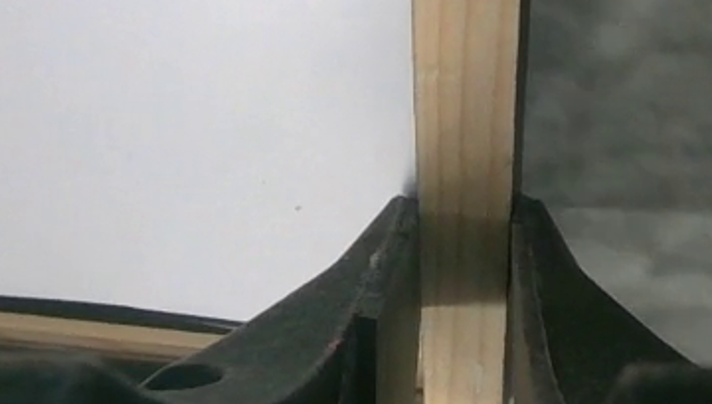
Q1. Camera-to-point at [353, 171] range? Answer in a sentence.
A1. The camera is separated from the point at [353, 171] by 15.8 centimetres.

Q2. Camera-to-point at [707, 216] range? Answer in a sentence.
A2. The camera is separated from the point at [707, 216] by 14.8 centimetres.

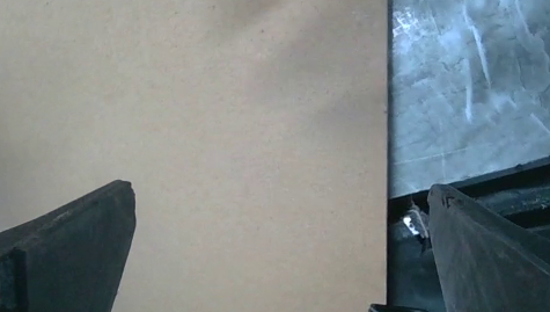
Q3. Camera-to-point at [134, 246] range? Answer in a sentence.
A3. The camera is separated from the point at [134, 246] by 28.8 centimetres.

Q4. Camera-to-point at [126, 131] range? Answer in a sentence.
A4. The camera is separated from the point at [126, 131] by 23.0 centimetres.

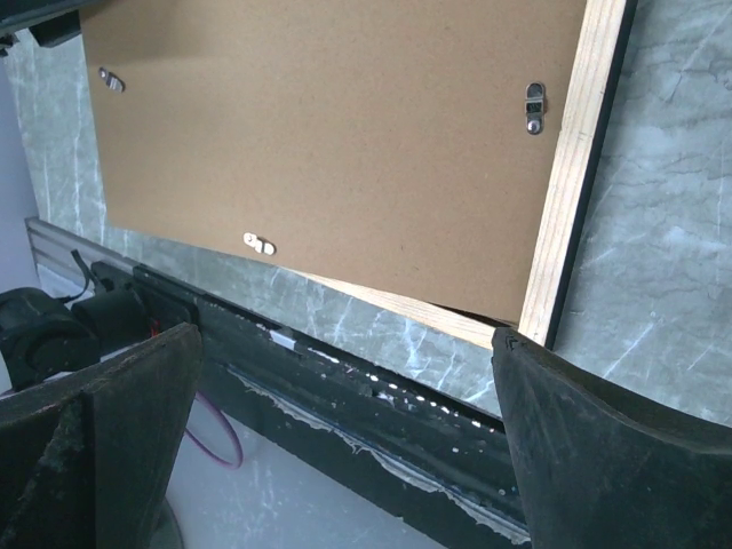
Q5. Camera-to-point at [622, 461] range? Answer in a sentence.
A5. The camera is separated from the point at [622, 461] by 7.3 centimetres.

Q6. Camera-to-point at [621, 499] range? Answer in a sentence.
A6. The camera is separated from the point at [621, 499] by 7.3 centimetres.

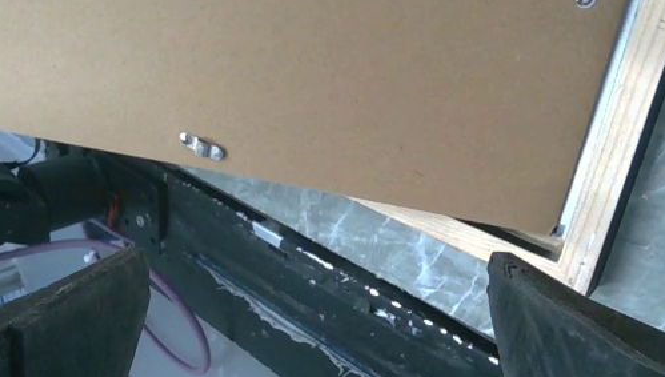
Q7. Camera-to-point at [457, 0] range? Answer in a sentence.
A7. The camera is separated from the point at [457, 0] by 22.7 centimetres.

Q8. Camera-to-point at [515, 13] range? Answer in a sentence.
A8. The camera is separated from the point at [515, 13] by 22.4 centimetres.

